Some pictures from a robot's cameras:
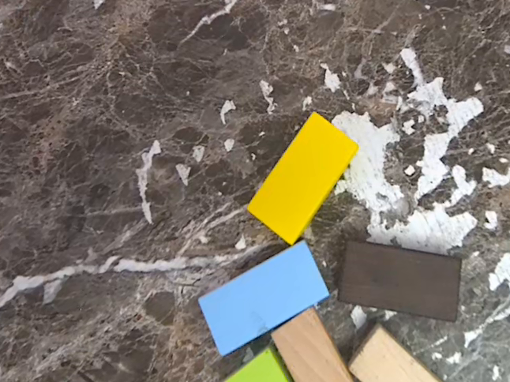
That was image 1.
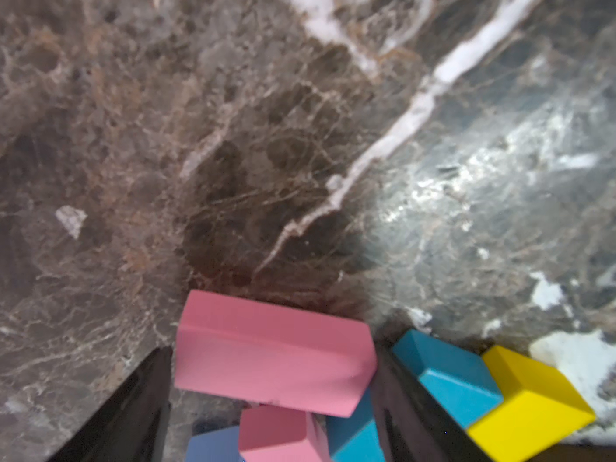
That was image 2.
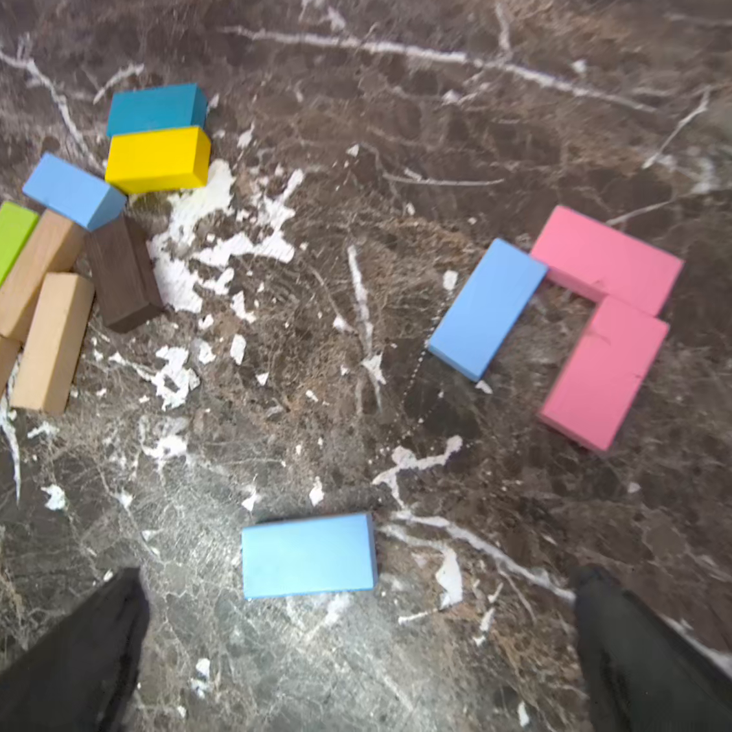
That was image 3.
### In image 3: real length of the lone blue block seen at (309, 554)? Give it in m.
0.062 m

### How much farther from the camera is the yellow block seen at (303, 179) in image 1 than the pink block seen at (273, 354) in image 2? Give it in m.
0.191 m

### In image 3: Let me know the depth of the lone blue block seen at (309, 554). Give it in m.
0.197 m

